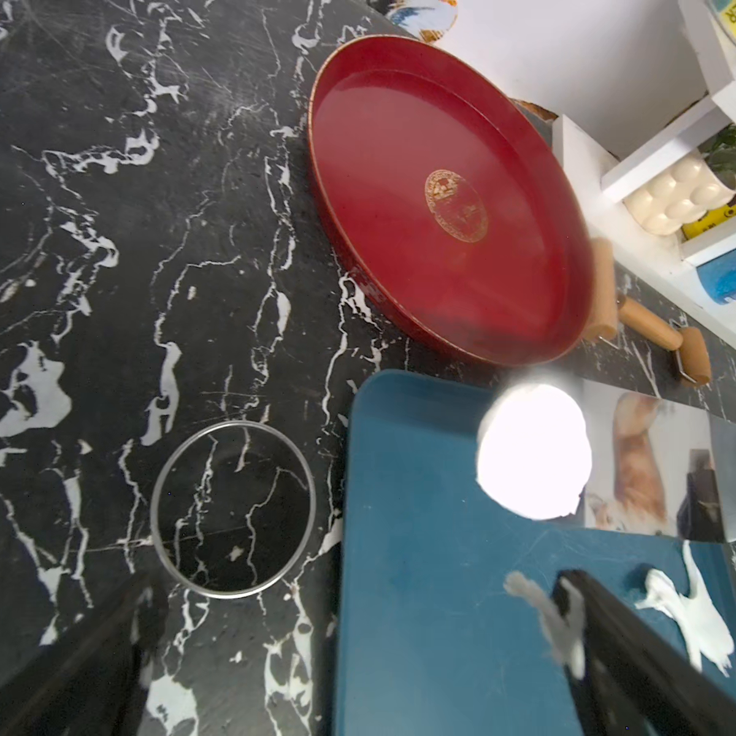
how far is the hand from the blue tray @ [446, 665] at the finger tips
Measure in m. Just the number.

0.180

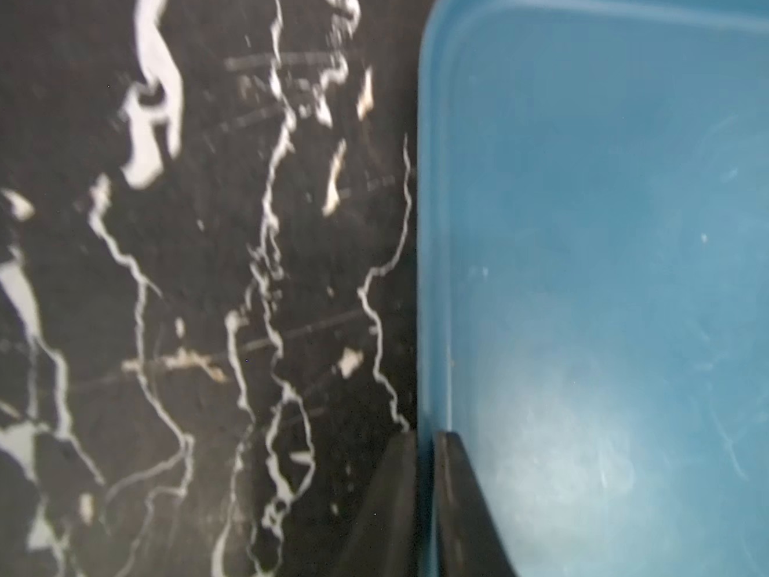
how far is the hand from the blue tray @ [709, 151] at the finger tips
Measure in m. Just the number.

0.117

